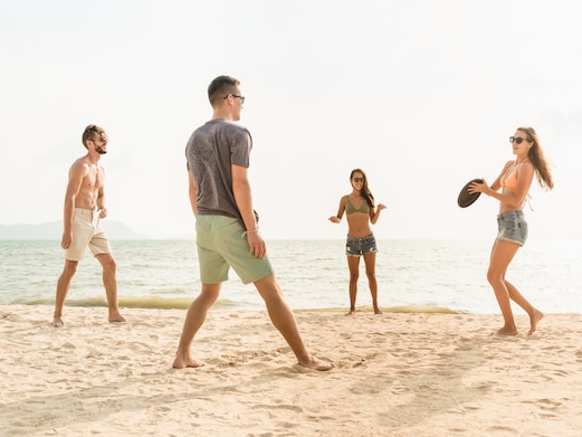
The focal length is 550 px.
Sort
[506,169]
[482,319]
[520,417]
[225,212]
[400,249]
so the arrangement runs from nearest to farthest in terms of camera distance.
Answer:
[520,417]
[225,212]
[506,169]
[482,319]
[400,249]

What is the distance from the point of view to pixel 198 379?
4.65m

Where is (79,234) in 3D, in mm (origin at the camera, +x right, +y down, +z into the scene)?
(-2666, 198, 7014)

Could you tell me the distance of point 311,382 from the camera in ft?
14.6

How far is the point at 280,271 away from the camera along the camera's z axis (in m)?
32.4

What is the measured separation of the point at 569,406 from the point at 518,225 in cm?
288

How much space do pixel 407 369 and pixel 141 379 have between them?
233 centimetres

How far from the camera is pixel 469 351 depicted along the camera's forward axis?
227 inches

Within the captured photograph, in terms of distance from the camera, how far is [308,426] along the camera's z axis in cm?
347

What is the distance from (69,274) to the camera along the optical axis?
277 inches

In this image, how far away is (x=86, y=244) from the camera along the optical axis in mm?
7077

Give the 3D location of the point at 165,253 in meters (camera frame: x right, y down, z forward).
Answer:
(-14.76, 4.09, 65.42)

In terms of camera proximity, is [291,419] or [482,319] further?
[482,319]

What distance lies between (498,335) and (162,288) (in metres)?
17.6

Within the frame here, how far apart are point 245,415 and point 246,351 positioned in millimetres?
2224

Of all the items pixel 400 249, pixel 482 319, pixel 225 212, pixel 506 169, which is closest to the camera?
pixel 225 212

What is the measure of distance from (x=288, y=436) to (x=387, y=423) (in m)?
0.67

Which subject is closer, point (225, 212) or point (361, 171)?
point (225, 212)

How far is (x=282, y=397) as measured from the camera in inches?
160

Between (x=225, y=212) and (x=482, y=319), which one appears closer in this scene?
(x=225, y=212)

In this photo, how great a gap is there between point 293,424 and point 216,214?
1758 millimetres

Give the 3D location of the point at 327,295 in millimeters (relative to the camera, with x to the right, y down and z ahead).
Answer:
(1286, 2687, 19254)

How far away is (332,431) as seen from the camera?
11.1 feet
